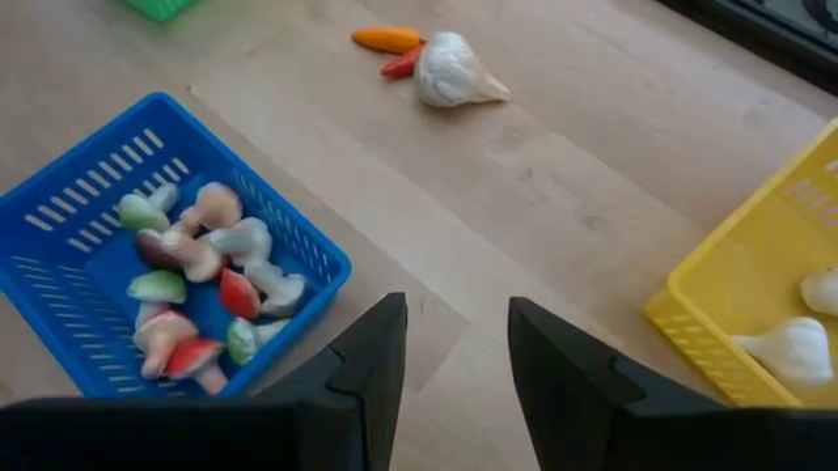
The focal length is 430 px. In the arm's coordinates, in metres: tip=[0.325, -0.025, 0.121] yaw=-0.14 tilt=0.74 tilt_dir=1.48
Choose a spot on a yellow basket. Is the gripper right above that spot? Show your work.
Yellow basket: at (731, 295)
Spot straight below the gripper: (452, 362)
Gap right in the picture ≈ 0.165 m
Gap up in the picture ≈ 0.037 m
Picture right, in the arm's axes = (cos(yaw), sin(yaw)) = (cos(-0.14), sin(-0.14)) = (0.990, -0.140)
Picture up, in the arm's axes = (-sin(yaw), cos(yaw)) = (0.140, 0.990)
Move = gap right × picture right + gap up × picture up = 0.165 × (0.990, -0.140) + 0.037 × (0.140, 0.990) = (0.169, 0.014) m
New position = tip + move = (0.325, -0.025) + (0.169, 0.014) = (0.494, -0.011) m
Distance to move = √(0.169² + 0.014²) = 0.170 m
Lined up (within 0.02 m)? 0.170 ≥ 0.02, so no
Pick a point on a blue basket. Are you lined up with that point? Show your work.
Blue basket: at (71, 262)
Spot straight below the gripper: (452, 362)
Gap right in the picture ≈ -0.211 m
Gap up in the picture ≈ 0.052 m
Picture right, in the arm's axes = (cos(yaw), sin(yaw)) = (cos(-0.14), sin(-0.14)) = (0.990, -0.140)
Picture up, in the arm's axes = (-sin(yaw), cos(yaw)) = (0.140, 0.990)
Move = gap right × picture right + gap up × picture up = -0.211 × (0.990, -0.140) + 0.052 × (0.140, 0.990) = (-0.202, 0.081) m
New position = tip + move = (0.325, -0.025) + (-0.202, 0.081) = (0.123, 0.056) m
Distance to move = √((-0.202)² + 0.081²) = 0.218 m
Lined up (within 0.02 m)? 0.218 ≥ 0.02, so no
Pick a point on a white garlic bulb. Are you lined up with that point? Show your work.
White garlic bulb: at (455, 80)
Spot straight below the gripper: (452, 362)
Gap right in the picture ≈ 0.006 m
Gap up in the picture ≈ 0.166 m
Picture right, in the arm's axes = (cos(yaw), sin(yaw)) = (cos(-0.14), sin(-0.14)) = (0.990, -0.140)
Picture up, in the arm's axes = (-sin(yaw), cos(yaw)) = (0.140, 0.990)
Move = gap right × picture right + gap up × picture up = 0.006 × (0.990, -0.140) + 0.166 × (0.140, 0.990) = (0.029, 0.164) m
New position = tip + move = (0.325, -0.025) + (0.029, 0.164) = (0.354, 0.139) m
Distance to move = √(0.029² + 0.164²) = 0.167 m
Lined up (within 0.02 m)? 0.167 ≥ 0.02, so no
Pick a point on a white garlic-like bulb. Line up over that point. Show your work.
White garlic-like bulb: at (819, 285)
Spot straight below the gripper: (452, 362)
Gap right in the picture ≈ 0.206 m
Gap up in the picture ≈ 0.039 m
Picture right, in the arm's axes = (cos(yaw), sin(yaw)) = (cos(-0.14), sin(-0.14)) = (0.990, -0.140)
Picture up, in the arm's axes = (-sin(yaw), cos(yaw)) = (0.140, 0.990)
Move = gap right × picture right + gap up × picture up = 0.206 × (0.990, -0.140) + 0.039 × (0.140, 0.990) = (0.209, 0.010) m
New position = tip + move = (0.325, -0.025) + (0.209, 0.010) = (0.534, -0.015) m
Distance to move = √(0.209² + 0.010²) = 0.209 m
Lined up before moving (within 0.02 m)? 0.209 ≥ 0.02, so no
